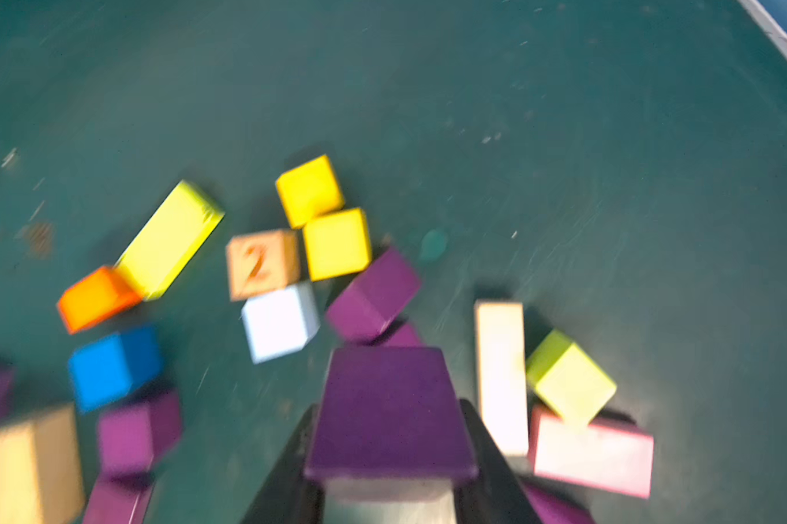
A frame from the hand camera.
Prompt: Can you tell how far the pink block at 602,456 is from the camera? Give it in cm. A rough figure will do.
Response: 21

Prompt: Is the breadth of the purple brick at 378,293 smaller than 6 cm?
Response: yes

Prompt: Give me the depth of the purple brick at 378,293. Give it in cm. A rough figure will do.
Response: 22

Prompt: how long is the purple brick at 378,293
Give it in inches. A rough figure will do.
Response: 2

